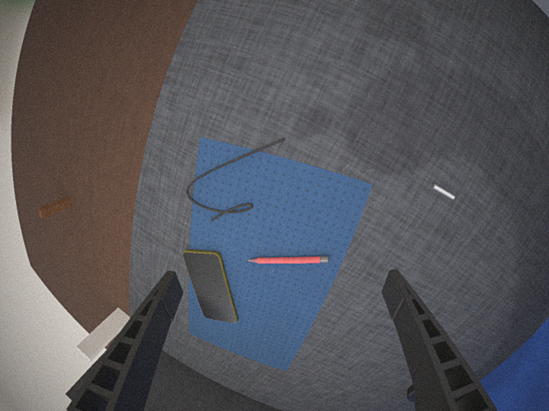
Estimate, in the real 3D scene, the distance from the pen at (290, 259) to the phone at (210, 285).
Close to 5.9 inches.
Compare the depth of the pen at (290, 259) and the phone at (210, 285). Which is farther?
The phone is further.
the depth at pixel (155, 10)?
I'd estimate 42.6 inches.
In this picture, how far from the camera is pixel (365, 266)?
I'd estimate 11.9 inches.
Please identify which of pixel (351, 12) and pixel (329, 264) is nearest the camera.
That's pixel (351, 12).
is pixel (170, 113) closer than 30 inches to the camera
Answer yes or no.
Yes
